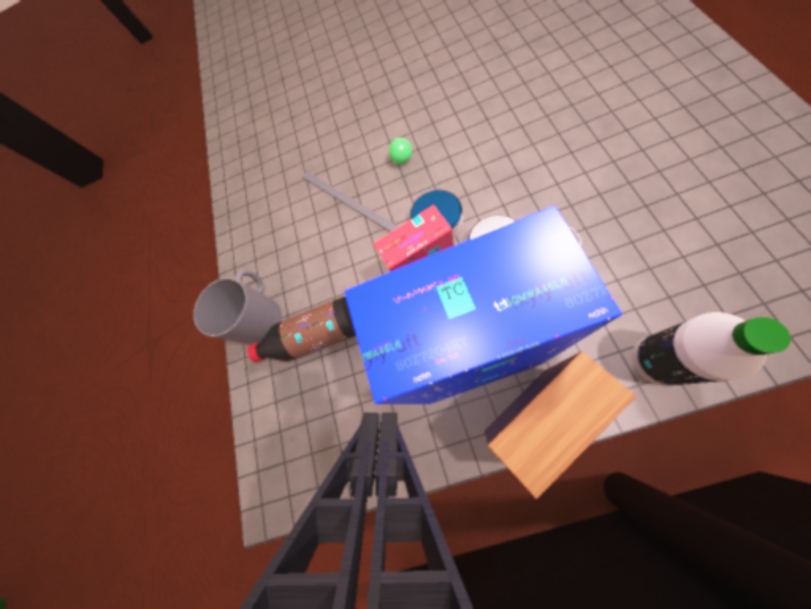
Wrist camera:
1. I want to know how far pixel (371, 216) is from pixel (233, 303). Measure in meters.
0.28
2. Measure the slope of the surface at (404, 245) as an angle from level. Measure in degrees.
1
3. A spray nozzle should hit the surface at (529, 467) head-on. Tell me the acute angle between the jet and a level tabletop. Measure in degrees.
90
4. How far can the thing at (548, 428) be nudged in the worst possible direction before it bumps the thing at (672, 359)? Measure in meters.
0.08
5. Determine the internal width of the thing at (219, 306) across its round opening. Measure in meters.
0.09
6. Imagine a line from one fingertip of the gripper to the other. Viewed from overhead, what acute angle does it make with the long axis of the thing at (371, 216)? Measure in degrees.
39
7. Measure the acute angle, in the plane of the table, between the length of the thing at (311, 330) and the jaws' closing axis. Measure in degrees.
17
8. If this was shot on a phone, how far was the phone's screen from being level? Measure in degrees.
22
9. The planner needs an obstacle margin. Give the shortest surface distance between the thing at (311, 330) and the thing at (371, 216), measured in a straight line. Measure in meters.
0.14
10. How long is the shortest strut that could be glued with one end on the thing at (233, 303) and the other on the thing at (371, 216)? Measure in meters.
0.20
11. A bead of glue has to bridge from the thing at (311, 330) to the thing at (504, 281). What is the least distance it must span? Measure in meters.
0.08
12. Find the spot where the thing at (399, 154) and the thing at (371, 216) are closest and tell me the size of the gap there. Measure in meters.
0.10
